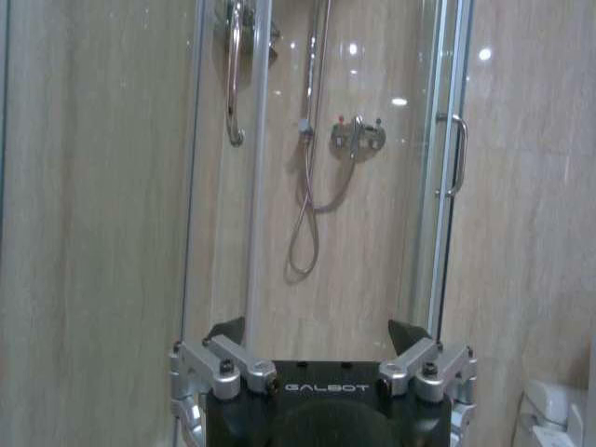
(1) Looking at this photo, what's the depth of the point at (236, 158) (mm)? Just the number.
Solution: 1333
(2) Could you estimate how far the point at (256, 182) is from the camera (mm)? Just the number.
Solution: 518
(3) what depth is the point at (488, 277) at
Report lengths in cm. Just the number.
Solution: 115.9
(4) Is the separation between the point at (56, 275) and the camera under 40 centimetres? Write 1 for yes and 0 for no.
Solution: 0
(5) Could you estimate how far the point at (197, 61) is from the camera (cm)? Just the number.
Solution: 50.3
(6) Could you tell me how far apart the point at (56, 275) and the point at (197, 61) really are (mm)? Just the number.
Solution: 453
